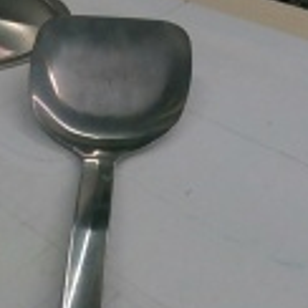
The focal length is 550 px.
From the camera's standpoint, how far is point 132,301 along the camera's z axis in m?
0.230

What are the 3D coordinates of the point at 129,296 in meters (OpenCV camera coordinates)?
(-0.011, 0.060, 0.232)

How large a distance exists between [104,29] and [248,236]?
147mm

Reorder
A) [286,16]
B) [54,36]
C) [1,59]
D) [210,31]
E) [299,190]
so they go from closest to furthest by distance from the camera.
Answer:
[299,190] < [54,36] < [1,59] < [210,31] < [286,16]

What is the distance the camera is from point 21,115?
1.062 ft

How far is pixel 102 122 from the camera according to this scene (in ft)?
0.995

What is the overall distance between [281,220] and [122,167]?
8.1 centimetres

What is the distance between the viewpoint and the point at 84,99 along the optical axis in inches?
12.08

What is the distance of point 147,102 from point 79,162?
2.08 inches

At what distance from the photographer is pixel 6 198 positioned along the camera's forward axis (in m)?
0.268

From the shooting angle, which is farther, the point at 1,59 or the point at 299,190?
the point at 1,59

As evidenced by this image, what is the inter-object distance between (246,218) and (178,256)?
0.042 meters

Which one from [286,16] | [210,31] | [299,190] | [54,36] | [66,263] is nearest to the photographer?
[66,263]

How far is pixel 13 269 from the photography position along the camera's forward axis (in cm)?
23.5

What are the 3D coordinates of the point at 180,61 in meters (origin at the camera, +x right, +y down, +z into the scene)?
(0.013, -0.054, 0.332)

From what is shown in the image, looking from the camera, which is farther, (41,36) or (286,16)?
(286,16)

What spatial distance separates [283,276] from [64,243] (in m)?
0.095

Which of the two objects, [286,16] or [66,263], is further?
[286,16]

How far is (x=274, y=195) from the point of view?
0.290 metres

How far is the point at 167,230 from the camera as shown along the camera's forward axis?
0.866 feet

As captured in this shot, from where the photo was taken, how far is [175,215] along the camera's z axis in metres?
0.272

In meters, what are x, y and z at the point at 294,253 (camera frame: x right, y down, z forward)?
(0.059, 0.044, 0.262)

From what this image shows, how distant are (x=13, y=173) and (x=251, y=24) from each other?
0.237 m
